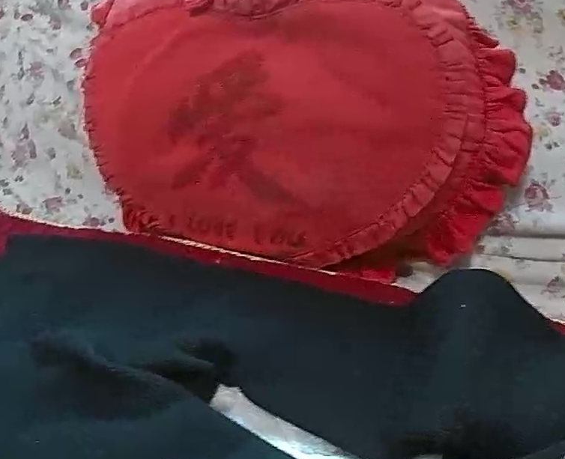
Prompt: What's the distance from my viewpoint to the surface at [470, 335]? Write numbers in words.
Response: nine inches

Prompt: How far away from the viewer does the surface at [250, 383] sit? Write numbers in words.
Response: nine inches

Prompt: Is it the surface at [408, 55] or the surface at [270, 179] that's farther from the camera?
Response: the surface at [270, 179]

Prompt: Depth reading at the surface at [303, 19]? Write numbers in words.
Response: thirteen inches

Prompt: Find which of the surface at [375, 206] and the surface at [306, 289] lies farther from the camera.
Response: the surface at [375, 206]

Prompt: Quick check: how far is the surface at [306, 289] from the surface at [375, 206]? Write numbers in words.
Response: four inches

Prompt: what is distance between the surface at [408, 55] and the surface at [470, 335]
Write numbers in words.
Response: eight inches

